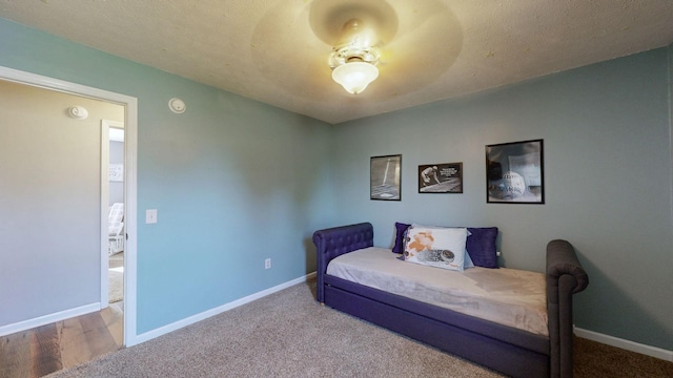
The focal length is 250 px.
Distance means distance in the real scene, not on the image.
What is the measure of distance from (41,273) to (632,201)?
530 centimetres

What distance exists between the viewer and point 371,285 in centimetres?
245

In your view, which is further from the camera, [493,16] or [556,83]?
[556,83]

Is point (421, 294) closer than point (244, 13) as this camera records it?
No

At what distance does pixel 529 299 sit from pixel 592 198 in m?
1.15

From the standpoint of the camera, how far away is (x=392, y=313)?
90.1 inches

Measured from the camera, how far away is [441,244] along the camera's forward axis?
100 inches

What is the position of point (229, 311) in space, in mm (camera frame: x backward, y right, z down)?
(-2707, -1140, 1308)

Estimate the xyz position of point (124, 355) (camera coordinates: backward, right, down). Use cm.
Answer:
(-197, -165, 130)

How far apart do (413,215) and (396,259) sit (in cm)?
70

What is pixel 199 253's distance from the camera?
8.29ft

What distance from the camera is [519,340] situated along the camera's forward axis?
169cm

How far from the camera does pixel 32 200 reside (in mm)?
2457

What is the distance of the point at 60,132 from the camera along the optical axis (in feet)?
8.52

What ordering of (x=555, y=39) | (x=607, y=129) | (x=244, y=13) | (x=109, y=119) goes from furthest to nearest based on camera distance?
(x=109, y=119)
(x=607, y=129)
(x=555, y=39)
(x=244, y=13)

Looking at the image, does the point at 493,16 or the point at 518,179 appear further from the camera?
the point at 518,179

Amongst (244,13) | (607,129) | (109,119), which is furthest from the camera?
(109,119)

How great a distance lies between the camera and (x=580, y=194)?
7.21 feet

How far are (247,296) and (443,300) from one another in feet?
6.93

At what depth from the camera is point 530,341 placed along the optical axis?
5.41 ft

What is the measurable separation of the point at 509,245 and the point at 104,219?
171 inches

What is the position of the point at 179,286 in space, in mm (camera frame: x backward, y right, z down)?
(-2387, -1480, 916)

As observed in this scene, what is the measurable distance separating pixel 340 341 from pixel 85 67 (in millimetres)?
2936
